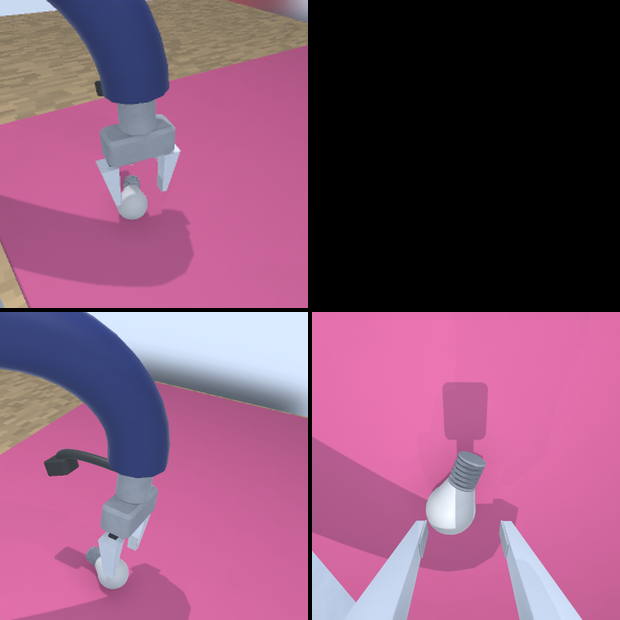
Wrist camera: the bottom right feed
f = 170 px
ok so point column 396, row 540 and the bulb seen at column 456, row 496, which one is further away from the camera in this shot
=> point column 396, row 540
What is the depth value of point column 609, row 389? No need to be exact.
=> I'd say 6 in.
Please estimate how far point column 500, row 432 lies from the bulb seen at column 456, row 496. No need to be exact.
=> It comes to 3 in.
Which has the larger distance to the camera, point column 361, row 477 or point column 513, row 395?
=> Farther: point column 361, row 477
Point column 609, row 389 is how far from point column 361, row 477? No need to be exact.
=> 10 in
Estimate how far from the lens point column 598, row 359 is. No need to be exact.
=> I'd say 5 in.
